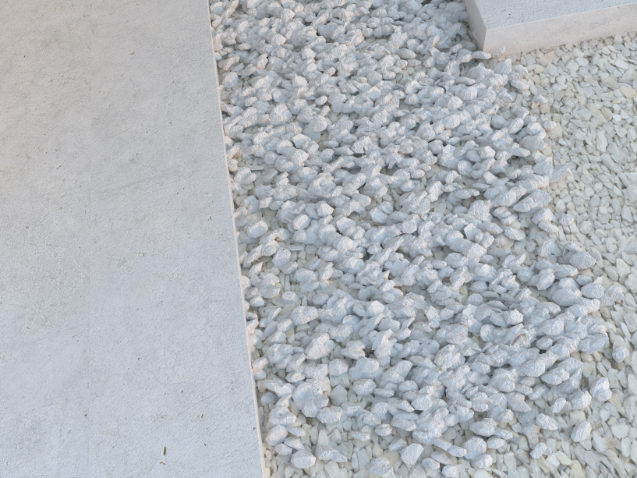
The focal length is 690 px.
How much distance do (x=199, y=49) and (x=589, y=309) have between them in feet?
4.72

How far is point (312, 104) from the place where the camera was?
2149 mm

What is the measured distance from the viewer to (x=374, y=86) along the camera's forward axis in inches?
84.3

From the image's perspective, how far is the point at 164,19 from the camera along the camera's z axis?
2.37 meters

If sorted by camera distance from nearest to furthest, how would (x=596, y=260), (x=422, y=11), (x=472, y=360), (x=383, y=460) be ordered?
1. (x=383, y=460)
2. (x=472, y=360)
3. (x=596, y=260)
4. (x=422, y=11)

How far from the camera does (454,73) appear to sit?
7.19 feet

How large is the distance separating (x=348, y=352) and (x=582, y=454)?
1.90 ft

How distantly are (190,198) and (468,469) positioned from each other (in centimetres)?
104

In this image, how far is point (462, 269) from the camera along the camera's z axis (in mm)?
1774

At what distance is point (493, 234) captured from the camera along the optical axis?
1847mm

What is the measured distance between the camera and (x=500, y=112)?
2.09m

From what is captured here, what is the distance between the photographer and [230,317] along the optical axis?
1.73 meters

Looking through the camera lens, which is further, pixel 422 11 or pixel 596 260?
pixel 422 11

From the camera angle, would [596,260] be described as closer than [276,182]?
Yes

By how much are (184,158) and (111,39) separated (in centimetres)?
61

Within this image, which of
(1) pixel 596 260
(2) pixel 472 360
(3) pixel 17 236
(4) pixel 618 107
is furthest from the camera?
(4) pixel 618 107

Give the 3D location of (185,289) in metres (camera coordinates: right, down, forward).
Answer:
(-0.35, 0.13, 1.79)

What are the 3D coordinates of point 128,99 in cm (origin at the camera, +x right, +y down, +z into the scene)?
(-59, -43, 219)

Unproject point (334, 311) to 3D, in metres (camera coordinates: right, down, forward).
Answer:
(0.04, 0.19, 1.75)

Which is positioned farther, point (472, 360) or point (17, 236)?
point (17, 236)

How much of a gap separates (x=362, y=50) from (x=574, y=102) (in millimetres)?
679

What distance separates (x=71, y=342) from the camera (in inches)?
68.2

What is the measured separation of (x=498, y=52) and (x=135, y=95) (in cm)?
114
